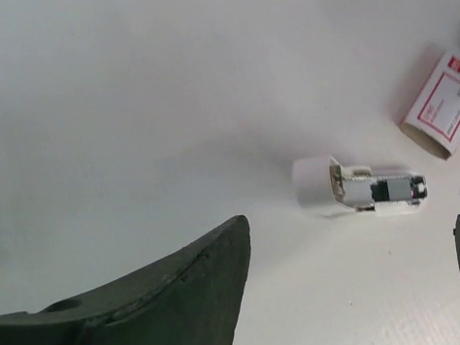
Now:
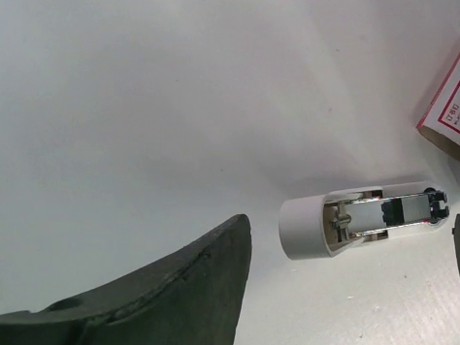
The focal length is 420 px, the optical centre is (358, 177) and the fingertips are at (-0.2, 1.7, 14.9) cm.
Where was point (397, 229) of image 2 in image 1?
[382, 206]
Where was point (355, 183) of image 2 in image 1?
[346, 163]
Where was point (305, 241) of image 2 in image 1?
[317, 191]
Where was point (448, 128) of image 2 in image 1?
[426, 125]
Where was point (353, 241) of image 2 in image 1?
[349, 208]
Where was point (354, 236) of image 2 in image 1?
[348, 206]
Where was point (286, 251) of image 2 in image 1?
[300, 201]
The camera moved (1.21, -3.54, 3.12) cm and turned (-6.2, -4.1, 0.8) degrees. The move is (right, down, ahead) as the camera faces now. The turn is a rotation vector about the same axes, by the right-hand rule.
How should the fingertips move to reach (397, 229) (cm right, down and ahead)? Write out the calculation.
Same point in image 1: (382, 206)
Lens distortion: small
Corrected for the turn = (382, 206) rotated by (6.2, 4.1, -0.8) degrees = (412, 160)
Disparity in y = 160 - 229 = -69 px
Pixels from centre = 160 - 177 = -17 px
Depth = (focal length * move down - pixels from centre * move ahead) / disparity = (420 * (-3.54) - (-17) * 3.12) / (-69) = (-1486.8 - (-53.04)) / (-69) = -1433.76 / (-69) = 20.8 cm
Right of the camera = (x - centre x) * depth / focal length = (397 - 358) * 20.8 / 420 = 1.9 cm
Down from the camera = (y - centre y) * depth / focal length = (229 - 177) * 20.8 / 420 = 2.6 cm
From the fingertips = (right, down, depth) - fingertips = (1.9, 2.6, 20.8) - (-0.2, 1.7, 14.9) = (2.1, 0.9, 5.9) cm
If I closed now, would that point be between the fingertips? no
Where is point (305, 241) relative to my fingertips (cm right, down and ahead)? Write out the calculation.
Same point in image 1: (317, 191)
Lens distortion: small
Corrected for the turn = (317, 191) rotated by (6.2, 4.1, -0.8) degrees = (347, 146)
Disparity in y = 146 - 241 = -95 px
Pixels from centre = 146 - 177 = -31 px
Depth = (focal length * move down - pixels from centre * move ahead) / disparity = (420 * (-3.54) - (-31) * 3.12) / (-95) = (-1486.8 - (-96.72)) / (-95) = -1390.08 / (-95) = 14.6 cm
Right of the camera = (x - centre x) * depth / focal length = (305 - 358) * 14.6 / 420 = -1.8 cm
Down from the camera = (y - centre y) * depth / focal length = (241 - 177) * 14.6 / 420 = 2.2 cm
From the fingertips = (right, down, depth) - fingertips = (-1.8, 2.2, 14.6) - (-0.2, 1.7, 14.9) = (-1.6, 0.5, -0.3) cm
If I closed now, would that point be between the fingertips? yes
